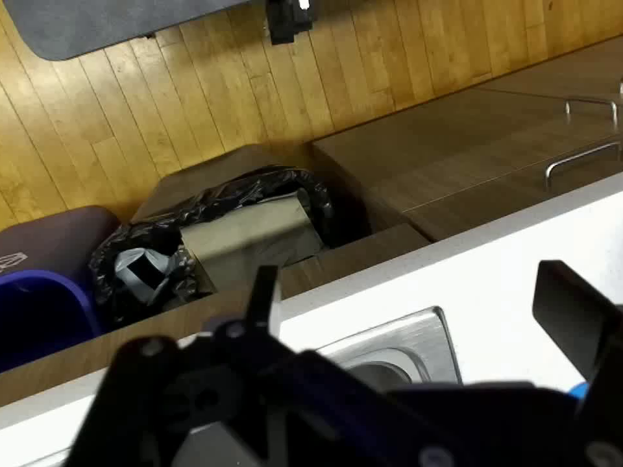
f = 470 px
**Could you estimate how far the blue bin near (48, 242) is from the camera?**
About 88.7 centimetres.

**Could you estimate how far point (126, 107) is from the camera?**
About 112.1 centimetres.

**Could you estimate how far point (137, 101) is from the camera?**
About 112.1 centimetres.

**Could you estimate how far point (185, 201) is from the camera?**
About 78.0 centimetres.

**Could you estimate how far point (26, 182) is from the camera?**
About 113.0 centimetres.

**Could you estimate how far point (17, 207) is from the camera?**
About 114.3 centimetres.

